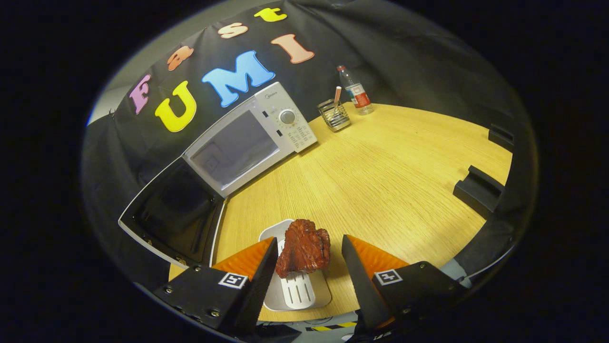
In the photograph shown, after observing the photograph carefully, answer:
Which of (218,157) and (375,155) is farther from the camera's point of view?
(218,157)

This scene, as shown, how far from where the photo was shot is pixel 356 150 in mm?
332

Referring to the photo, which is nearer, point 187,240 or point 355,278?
point 355,278

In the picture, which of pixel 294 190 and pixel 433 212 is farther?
pixel 294 190

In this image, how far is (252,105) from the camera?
35.0 cm

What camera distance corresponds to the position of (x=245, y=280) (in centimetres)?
6.3

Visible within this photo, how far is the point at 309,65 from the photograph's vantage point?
643mm

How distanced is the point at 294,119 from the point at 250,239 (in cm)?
34.9

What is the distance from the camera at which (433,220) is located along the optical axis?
5.39 inches

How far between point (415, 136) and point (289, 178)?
31.9 centimetres

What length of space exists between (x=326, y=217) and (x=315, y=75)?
0.849 metres

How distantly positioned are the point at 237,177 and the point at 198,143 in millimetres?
183

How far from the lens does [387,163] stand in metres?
0.251

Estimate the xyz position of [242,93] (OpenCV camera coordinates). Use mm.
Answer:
(-351, -512, 658)

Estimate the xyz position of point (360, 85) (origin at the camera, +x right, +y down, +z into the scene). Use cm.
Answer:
(16.5, -34.0, 39.5)

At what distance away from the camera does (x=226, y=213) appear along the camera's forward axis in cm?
41.9

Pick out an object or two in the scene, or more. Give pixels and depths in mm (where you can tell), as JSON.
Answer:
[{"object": "white slotted plate", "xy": [297, 290]}, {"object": "wooden table", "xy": [390, 171], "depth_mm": 233}, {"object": "plastic water bottle", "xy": [357, 92]}, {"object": "white microwave", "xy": [289, 126], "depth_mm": 400}]

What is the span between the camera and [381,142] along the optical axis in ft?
0.998
